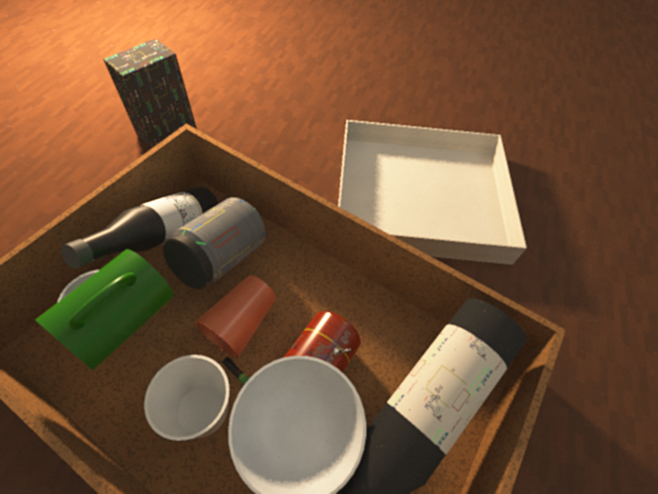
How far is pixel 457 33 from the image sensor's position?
1.052m

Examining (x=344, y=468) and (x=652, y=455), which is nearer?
(x=344, y=468)

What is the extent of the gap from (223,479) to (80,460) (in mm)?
161

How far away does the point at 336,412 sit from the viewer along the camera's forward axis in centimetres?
44.3

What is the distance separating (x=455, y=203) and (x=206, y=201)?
1.415 feet

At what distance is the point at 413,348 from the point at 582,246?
0.365 meters

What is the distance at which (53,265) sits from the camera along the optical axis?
53.5 centimetres

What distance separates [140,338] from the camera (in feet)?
1.803

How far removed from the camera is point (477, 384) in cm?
40.3

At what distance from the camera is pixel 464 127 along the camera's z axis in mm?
840

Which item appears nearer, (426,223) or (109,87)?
(426,223)

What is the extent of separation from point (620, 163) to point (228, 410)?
862mm

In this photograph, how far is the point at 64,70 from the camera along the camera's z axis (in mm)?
879

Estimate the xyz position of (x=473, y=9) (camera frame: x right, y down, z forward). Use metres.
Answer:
(0.410, -0.673, 1.129)

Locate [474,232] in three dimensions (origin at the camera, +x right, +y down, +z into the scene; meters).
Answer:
(0.250, -0.026, 0.682)

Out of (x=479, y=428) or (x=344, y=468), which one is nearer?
(x=344, y=468)

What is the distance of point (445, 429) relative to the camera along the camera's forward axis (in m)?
0.390
